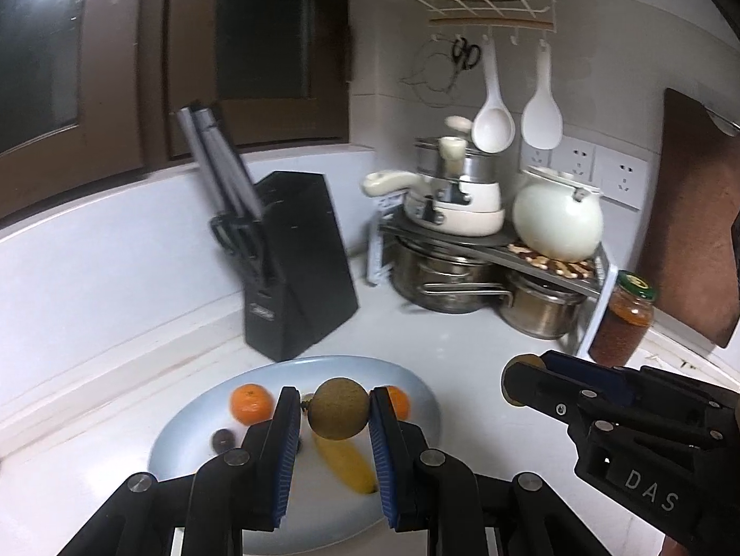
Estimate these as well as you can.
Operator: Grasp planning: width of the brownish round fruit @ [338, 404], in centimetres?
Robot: 2.1
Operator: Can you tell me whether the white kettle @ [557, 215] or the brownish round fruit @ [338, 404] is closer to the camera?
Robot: brownish round fruit
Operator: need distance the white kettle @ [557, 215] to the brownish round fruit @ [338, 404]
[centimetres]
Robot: 44.7
